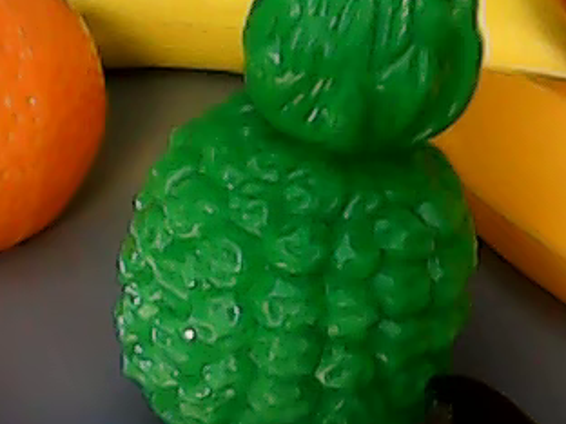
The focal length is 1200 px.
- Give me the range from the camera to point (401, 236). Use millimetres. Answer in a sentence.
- In camera coordinates, point (401, 236) has a depth of 122mm.
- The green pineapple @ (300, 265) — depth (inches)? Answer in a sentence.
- In this image, the depth of the green pineapple @ (300, 265) is roughly 4.7in.
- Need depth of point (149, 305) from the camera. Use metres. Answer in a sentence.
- The z-distance from the camera to point (149, 305) is 0.130m.
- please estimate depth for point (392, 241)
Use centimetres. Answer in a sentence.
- In camera coordinates, point (392, 241) has a depth of 12.1cm.
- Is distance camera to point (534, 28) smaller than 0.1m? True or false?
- False
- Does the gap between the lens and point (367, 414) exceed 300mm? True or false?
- False
